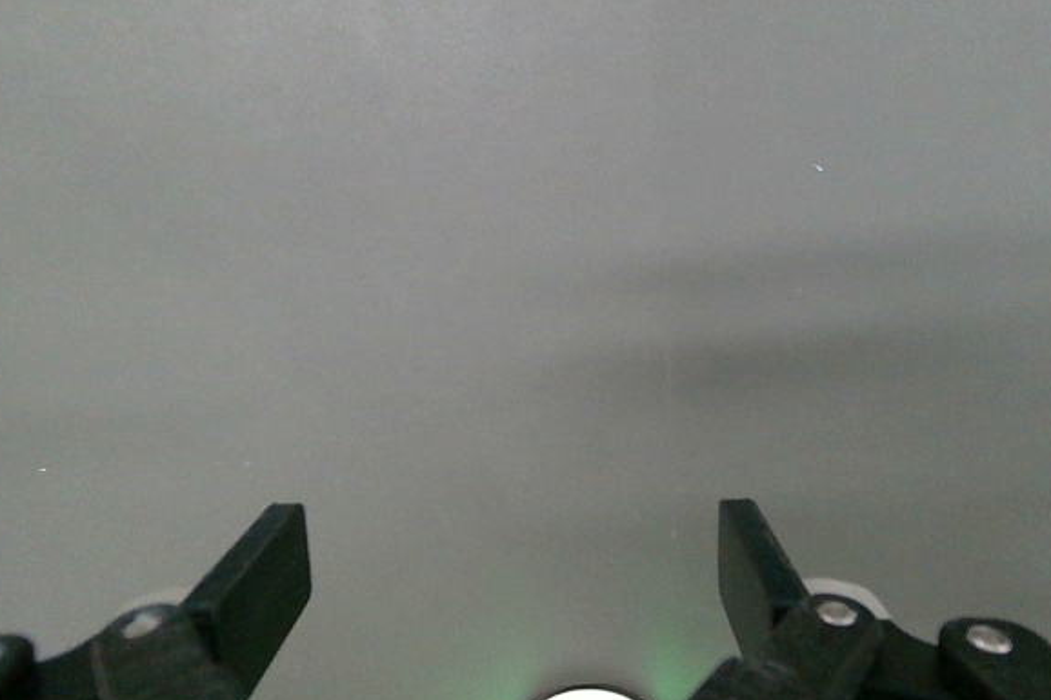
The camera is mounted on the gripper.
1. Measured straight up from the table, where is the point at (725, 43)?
Its height is 0.0 centimetres.
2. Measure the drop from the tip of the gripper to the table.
The tips are 41.4 centimetres up.
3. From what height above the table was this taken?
It's 55.7 centimetres up.
